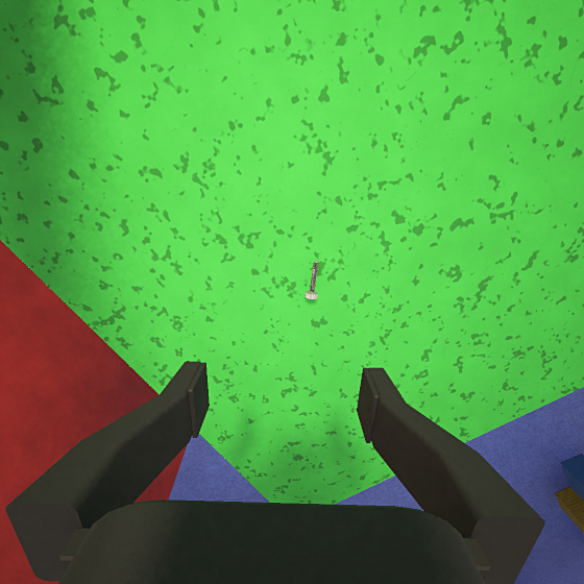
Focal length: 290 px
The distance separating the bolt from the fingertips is 15.2 centimetres.
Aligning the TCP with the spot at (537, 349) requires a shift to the right.
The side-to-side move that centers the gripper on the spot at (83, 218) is 17.3 centimetres left.
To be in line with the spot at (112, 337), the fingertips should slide 17.4 centimetres left.
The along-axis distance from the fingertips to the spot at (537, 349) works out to 17.1 centimetres.
